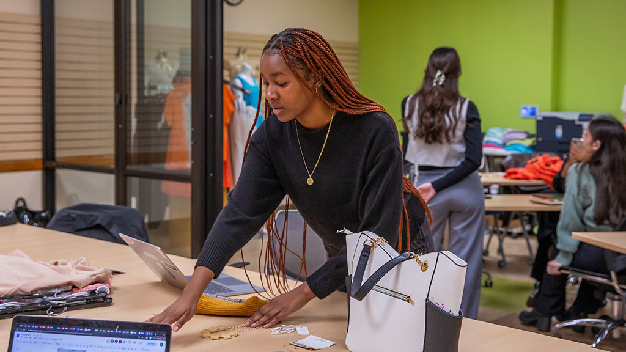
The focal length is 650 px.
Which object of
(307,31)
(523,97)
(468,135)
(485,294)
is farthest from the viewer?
(523,97)

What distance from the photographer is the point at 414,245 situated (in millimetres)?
1872

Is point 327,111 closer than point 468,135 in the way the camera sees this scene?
Yes

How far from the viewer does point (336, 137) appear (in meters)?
1.70

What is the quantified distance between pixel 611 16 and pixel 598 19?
152 millimetres

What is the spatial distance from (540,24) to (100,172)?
5444mm

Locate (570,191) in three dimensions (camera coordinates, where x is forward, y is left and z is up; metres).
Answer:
(3.74, -1.48, -0.09)

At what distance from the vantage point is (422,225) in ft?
6.31

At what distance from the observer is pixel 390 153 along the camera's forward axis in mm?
1604

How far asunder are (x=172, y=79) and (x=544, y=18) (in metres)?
5.16

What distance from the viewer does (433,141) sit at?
11.9ft

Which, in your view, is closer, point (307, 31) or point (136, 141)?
point (307, 31)

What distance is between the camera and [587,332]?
12.8 ft

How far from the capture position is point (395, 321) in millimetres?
1316

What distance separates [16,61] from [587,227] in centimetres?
470

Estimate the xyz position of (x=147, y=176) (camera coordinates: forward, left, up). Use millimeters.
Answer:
(4730, 1199, -2)

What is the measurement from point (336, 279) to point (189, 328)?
0.38 metres

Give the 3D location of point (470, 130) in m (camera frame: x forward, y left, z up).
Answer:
(3.59, -0.87, 0.25)

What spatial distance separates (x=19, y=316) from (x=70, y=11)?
4952 mm

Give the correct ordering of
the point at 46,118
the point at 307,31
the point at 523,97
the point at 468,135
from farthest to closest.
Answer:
the point at 523,97 > the point at 46,118 > the point at 468,135 > the point at 307,31

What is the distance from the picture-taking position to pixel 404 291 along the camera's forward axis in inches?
51.2

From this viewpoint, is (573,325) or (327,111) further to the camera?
(573,325)

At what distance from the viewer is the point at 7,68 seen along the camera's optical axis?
5527 mm
